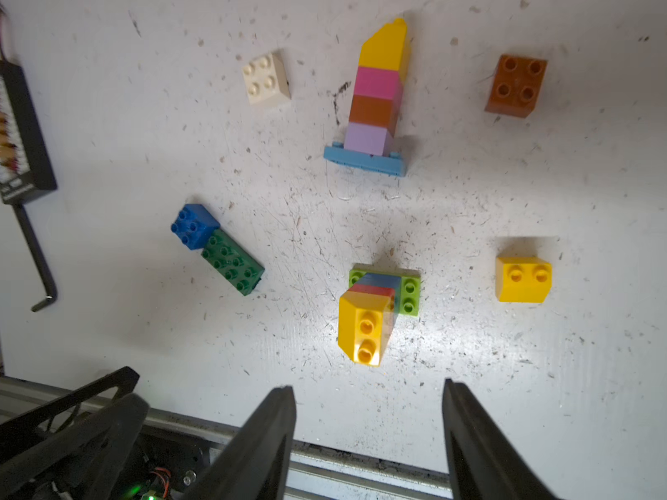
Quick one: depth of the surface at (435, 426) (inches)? 9.9 in.
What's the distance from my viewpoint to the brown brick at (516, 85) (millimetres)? Roughly 182 mm from the viewpoint.
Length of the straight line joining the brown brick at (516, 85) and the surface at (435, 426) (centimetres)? I get 27.0 cm.
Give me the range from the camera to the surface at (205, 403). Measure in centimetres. I'd estimate 33.8 cm.
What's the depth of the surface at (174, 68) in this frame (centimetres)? Roughly 29.7 cm.
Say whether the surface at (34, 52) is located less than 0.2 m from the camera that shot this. no
